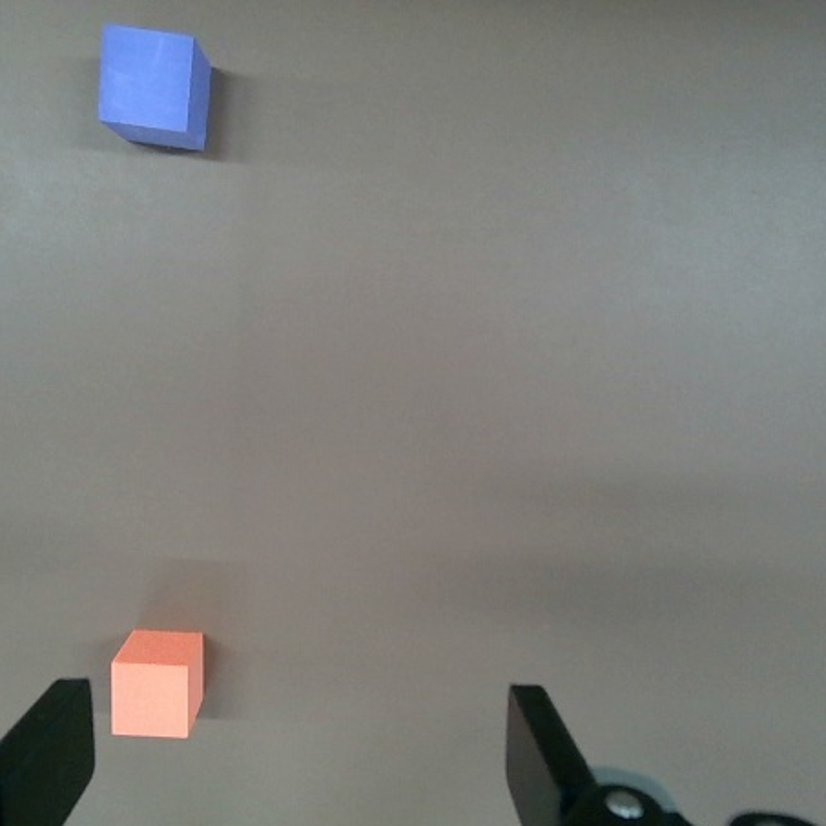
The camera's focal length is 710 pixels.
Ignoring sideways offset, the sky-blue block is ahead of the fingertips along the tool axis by 332 millimeters.
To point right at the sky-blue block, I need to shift 116 millimeters to the left and 266 millimeters up.
